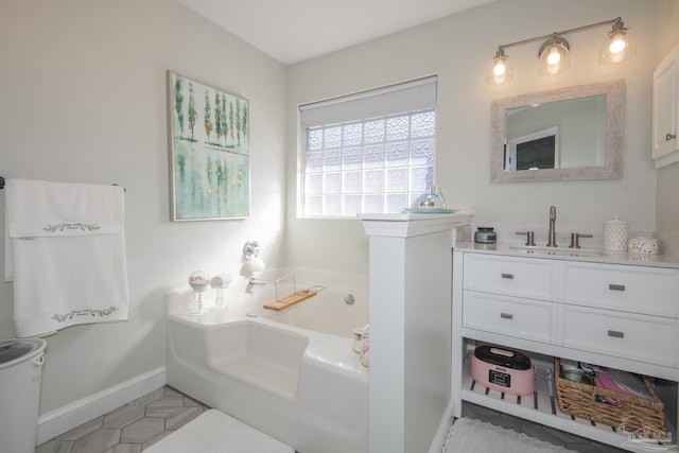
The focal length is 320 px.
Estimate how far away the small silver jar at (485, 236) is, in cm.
200.2
